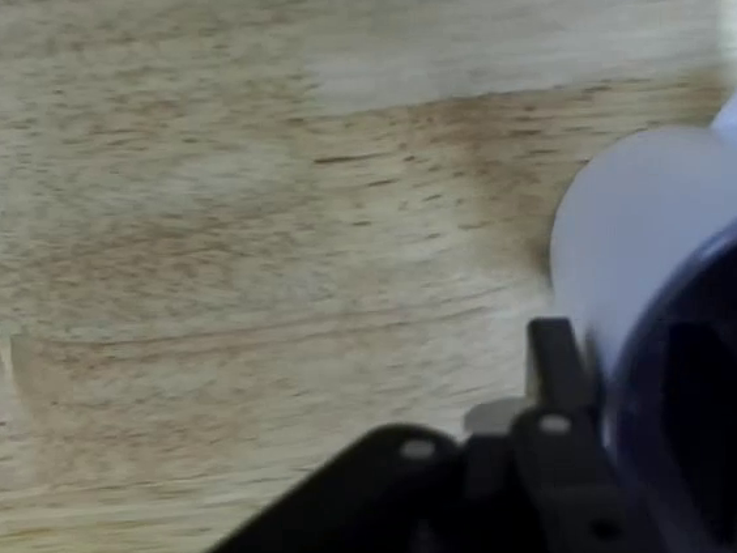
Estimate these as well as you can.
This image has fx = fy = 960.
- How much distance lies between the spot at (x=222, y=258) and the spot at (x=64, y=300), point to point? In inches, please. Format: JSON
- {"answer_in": 1.9}
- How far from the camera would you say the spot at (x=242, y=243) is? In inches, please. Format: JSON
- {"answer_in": 10.9}
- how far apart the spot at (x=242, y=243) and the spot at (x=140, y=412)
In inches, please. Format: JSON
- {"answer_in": 2.4}
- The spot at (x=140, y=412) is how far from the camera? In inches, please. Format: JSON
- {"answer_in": 11.5}
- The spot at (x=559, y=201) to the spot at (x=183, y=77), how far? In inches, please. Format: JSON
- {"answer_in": 4.3}
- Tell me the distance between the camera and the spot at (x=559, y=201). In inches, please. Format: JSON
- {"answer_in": 10.5}
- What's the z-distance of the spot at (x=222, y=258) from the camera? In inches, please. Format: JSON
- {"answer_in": 10.9}
